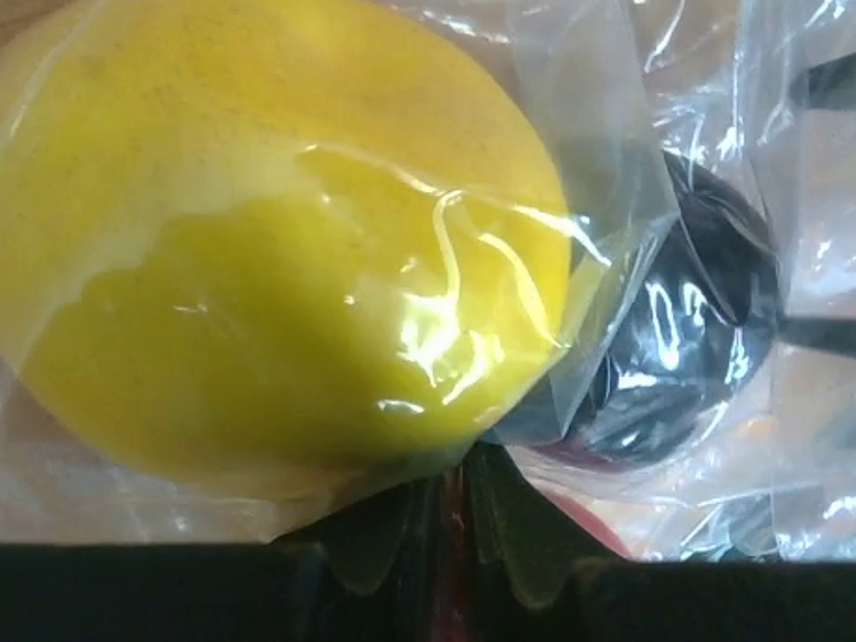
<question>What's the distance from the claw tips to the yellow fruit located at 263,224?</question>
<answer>I estimate 78 millimetres.</answer>
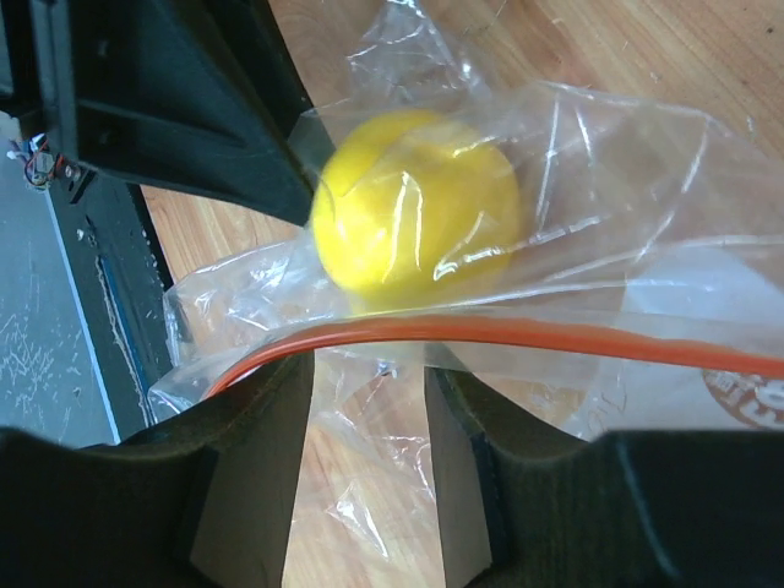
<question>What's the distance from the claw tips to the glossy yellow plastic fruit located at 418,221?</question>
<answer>I estimate 44 millimetres.</answer>
